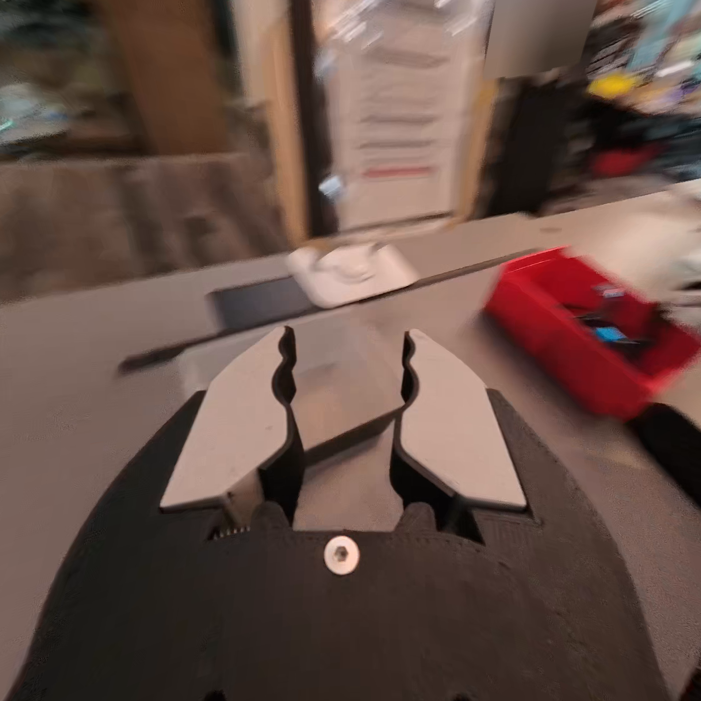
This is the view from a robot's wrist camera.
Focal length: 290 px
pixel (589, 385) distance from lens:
46.2 cm.
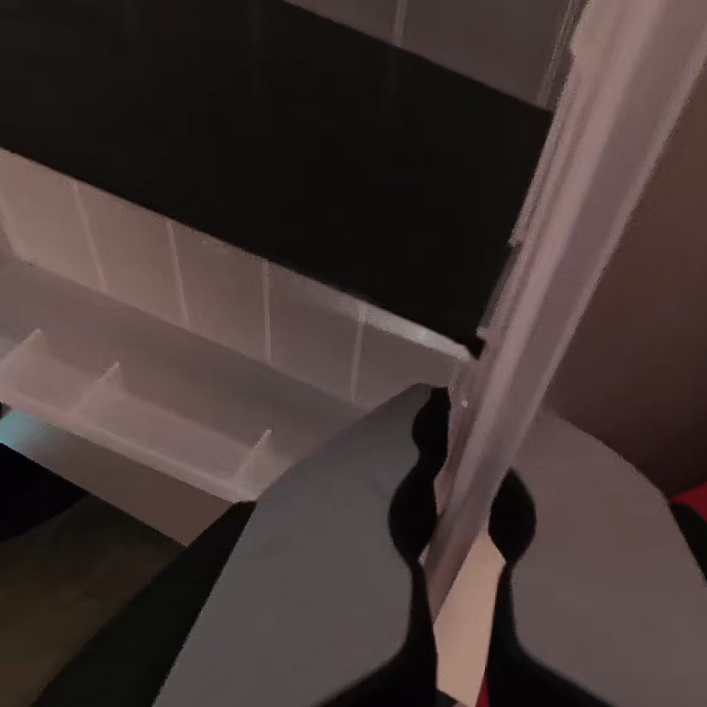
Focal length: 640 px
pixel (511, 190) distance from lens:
12.6 cm.
